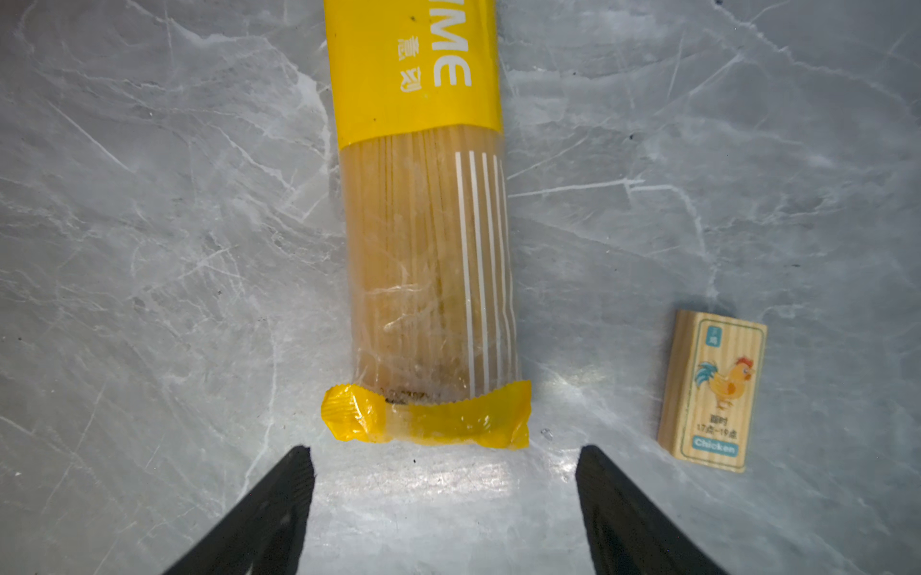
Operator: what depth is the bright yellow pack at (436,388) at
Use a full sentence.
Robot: Seen from the camera, the bright yellow pack at (436,388) lies at a depth of 4.8 inches.
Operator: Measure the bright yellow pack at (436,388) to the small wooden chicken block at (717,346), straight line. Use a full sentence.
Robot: distance from the bright yellow pack at (436,388) to the small wooden chicken block at (717,346) is roughly 4.8 inches
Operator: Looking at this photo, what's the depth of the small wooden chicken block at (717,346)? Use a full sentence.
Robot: The camera is separated from the small wooden chicken block at (717,346) by 5.4 inches.
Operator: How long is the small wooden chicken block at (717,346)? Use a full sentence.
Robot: The estimate for the length of the small wooden chicken block at (717,346) is 2.3 inches.
